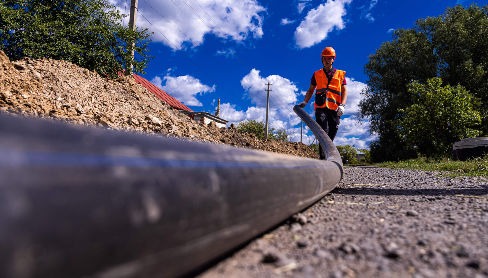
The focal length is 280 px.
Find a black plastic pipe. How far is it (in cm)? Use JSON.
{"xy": [320, 137], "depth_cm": 397.1}
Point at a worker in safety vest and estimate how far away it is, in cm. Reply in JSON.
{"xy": [327, 95], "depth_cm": 435.8}
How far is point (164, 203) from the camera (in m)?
1.632
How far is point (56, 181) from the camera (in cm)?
153.0
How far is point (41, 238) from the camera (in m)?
1.506
